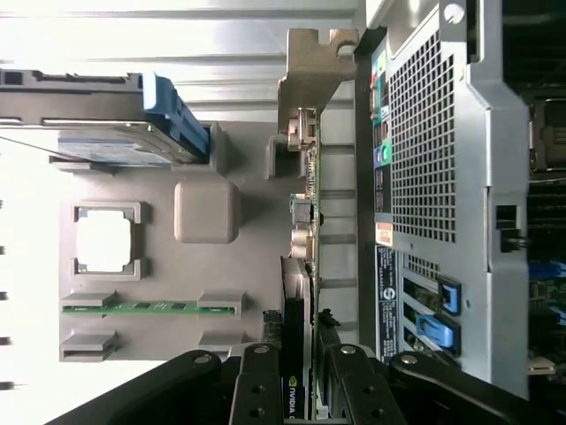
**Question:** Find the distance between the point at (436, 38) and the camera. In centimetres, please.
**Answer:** Around 17.9 cm.

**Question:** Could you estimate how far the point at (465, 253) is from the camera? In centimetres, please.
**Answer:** Around 15.8 cm.

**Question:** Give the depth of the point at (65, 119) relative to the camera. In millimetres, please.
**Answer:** Around 147 mm.

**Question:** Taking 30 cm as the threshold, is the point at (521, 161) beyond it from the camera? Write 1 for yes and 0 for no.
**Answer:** 0

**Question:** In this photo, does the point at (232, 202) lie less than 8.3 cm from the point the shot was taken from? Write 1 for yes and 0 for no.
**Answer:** 0

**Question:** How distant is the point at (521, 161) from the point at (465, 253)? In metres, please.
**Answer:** Around 0.045 m.

